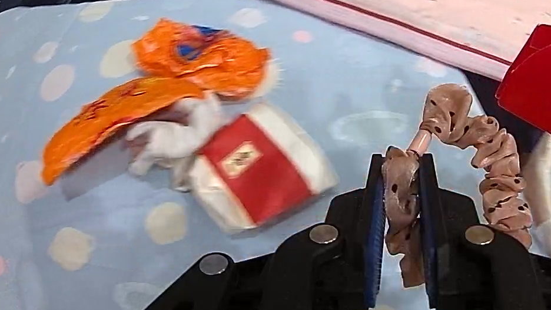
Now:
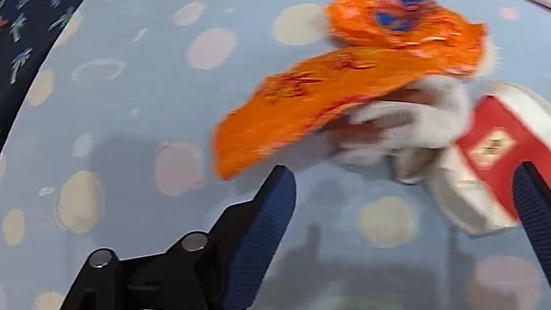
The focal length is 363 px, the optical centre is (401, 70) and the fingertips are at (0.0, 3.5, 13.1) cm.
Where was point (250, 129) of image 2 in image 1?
[61, 144]
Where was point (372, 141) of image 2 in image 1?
[139, 153]
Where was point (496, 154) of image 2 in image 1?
[243, 165]
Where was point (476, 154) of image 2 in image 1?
[226, 165]
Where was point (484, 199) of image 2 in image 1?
[226, 203]
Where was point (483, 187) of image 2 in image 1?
[227, 193]
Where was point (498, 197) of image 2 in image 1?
[242, 201]
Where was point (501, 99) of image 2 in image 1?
[252, 117]
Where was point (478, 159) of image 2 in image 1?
[228, 169]
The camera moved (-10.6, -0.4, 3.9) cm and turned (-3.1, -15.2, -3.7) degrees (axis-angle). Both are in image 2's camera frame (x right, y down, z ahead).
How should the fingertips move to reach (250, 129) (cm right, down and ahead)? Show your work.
In image 1: (61, 144)
Lens distortion: too large to triangulate
Depth ≈ 18.4 cm
Right of the camera ≈ -8.3 cm
Down from the camera ≈ 3.2 cm
From the fingertips = (right, down, depth) - fingertips = (-8.3, 3.2, 18.4) - (0.0, 3.5, 13.1) = (-8.3, -0.3, 5.3) cm
Is that point where the fingertips would close? no
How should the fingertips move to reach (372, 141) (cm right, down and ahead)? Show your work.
In image 1: (139, 153)
Lens distortion: too large to triangulate
Depth ≈ 19.5 cm
Right of the camera = (x - centre x) * depth / focal length = (372 - 401) * 19.5 / 363 = -1.6 cm
Down from the camera = (y - centre y) * depth / focal length = (141 - 70) * 19.5 / 363 = 3.8 cm
From the fingertips = (right, down, depth) - fingertips = (-1.6, 3.8, 19.5) - (0.0, 3.5, 13.1) = (-1.6, 0.3, 6.4) cm
Is that point where the fingertips would close? no
